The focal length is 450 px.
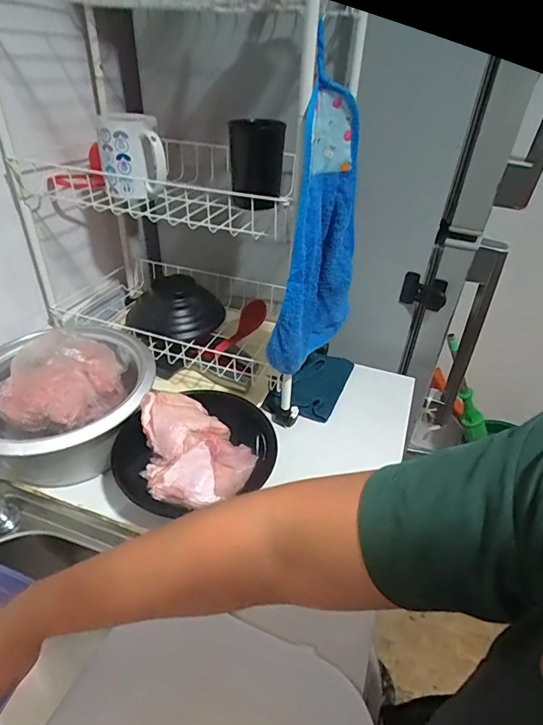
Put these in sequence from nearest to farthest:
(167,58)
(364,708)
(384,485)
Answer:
(384,485)
(364,708)
(167,58)

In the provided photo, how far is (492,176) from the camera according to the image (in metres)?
0.732

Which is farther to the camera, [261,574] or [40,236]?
[40,236]

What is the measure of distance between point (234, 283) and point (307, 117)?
0.411m

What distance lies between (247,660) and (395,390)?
19.58 inches

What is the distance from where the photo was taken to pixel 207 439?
53.8 cm

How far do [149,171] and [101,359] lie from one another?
255 millimetres

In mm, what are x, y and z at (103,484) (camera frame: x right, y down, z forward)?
(-216, 156, 574)

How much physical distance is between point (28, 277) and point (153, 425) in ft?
1.131

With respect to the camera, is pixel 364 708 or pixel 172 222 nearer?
pixel 364 708

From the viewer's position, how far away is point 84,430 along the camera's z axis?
19.90 inches

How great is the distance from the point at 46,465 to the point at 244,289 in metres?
0.424

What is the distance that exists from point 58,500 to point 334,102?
550mm

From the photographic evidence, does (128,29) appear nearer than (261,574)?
No

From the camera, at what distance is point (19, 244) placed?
656 mm

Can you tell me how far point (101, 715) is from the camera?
1.186 feet

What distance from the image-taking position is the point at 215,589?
30.6 cm

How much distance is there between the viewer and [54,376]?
0.569m

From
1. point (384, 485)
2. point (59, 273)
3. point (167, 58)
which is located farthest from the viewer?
point (59, 273)

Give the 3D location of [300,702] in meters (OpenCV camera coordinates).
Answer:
(0.025, 0.299, 0.394)

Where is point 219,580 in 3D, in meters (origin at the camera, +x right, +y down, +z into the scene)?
(-0.035, 0.147, 0.302)

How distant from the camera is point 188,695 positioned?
1.255 ft

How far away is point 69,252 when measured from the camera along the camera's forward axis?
73.5 cm
